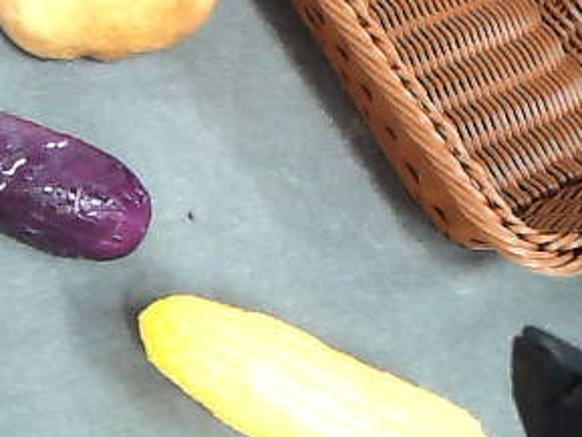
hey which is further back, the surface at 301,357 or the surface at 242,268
the surface at 242,268
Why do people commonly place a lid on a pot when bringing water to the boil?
A lid retains heat and steam, so the water boils more quickly.
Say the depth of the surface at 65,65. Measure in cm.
38.3 cm
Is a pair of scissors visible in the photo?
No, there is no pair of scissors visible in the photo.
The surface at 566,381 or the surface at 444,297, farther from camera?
the surface at 444,297
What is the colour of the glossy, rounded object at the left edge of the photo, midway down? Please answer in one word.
Purple
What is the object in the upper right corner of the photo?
The object in the upper right corner is a woven basket.
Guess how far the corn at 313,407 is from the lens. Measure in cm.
31.2 cm
